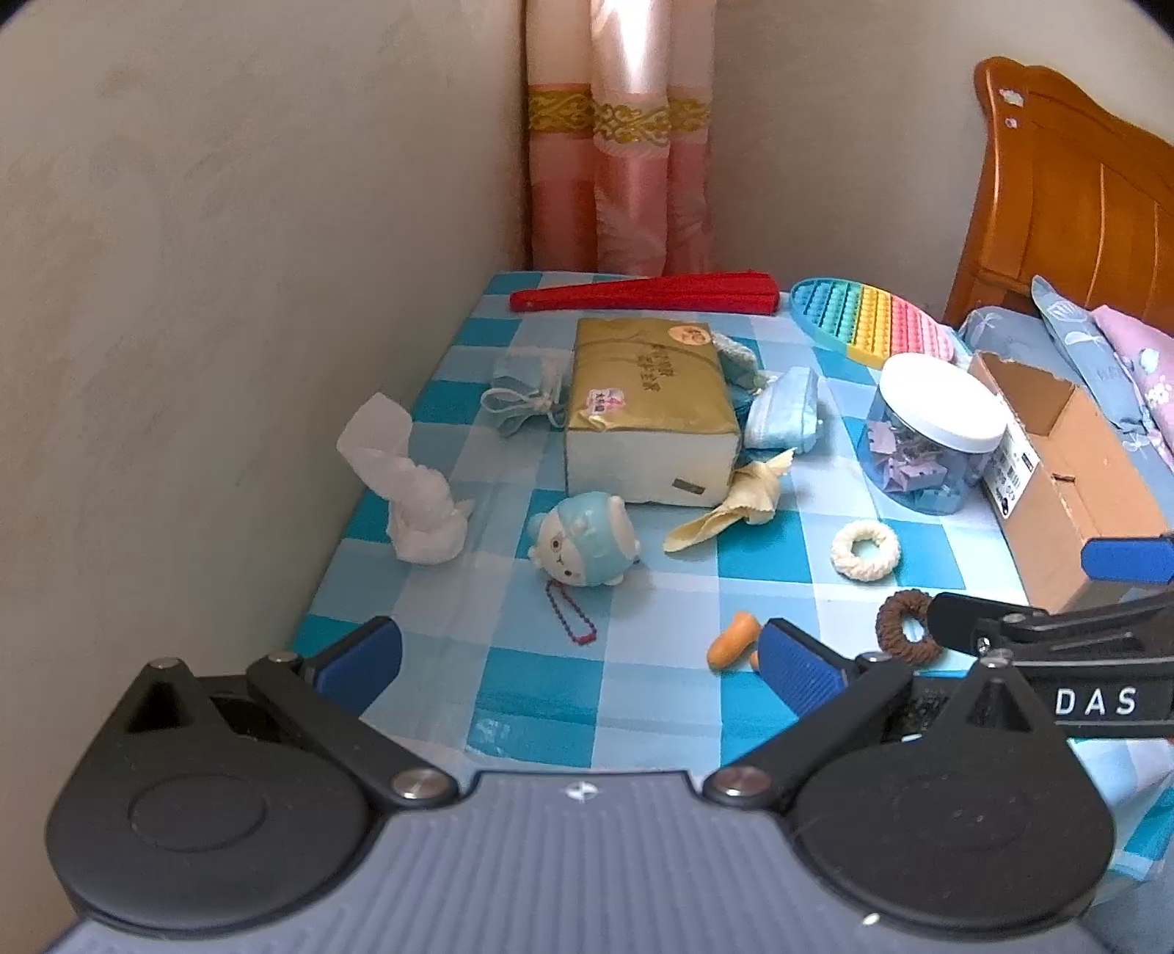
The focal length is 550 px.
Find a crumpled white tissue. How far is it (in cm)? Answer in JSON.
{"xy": [410, 485], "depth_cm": 27.0}
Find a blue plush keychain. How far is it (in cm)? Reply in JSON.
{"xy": [582, 541], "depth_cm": 25.7}
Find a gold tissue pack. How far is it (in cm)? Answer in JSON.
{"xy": [646, 412], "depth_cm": 29.4}
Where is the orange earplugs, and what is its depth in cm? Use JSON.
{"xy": [731, 641], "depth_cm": 24.7}
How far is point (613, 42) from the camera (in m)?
0.448
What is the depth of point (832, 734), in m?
0.067
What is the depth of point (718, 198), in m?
1.079
